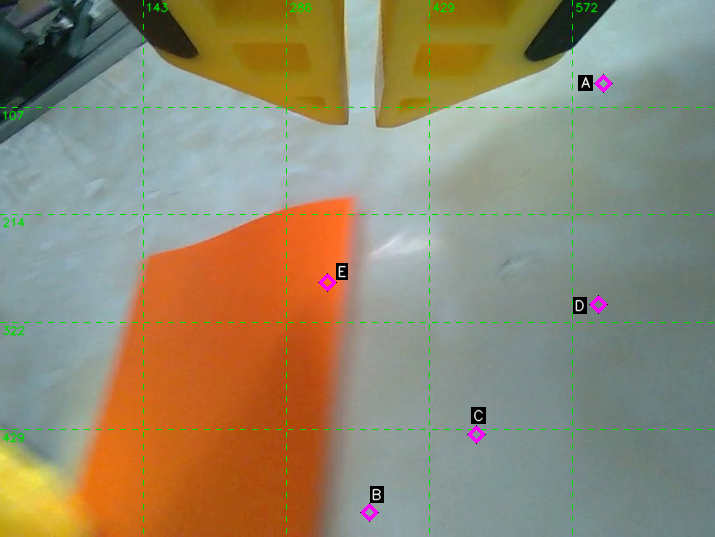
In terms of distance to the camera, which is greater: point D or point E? point E
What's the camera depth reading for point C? 7.9 centimetres
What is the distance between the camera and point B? 8.5 centimetres
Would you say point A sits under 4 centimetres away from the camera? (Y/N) N
